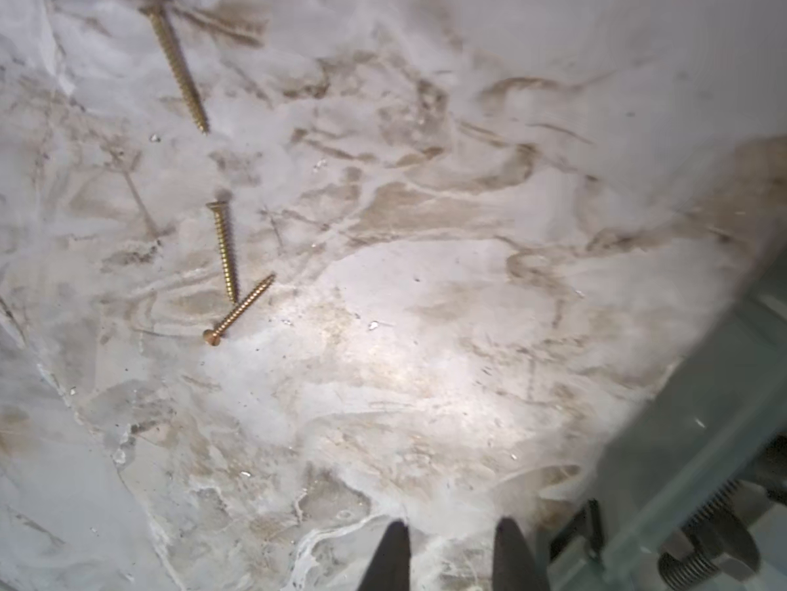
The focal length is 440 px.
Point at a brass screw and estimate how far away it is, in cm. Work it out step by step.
Location: (214, 332)
Opposite edges: (206, 341), (268, 286)
Apparent size = sqrt((268 - 206)^2 + (341 - 286)^2) = 83 px
Real size ≈ 3.5 cm
Distance from the camera = focal length * real size / apparent size = 440 * 3.5 / 83 = 18.6 cm
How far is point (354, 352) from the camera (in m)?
0.178
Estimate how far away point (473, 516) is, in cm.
19.4
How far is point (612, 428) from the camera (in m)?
0.172
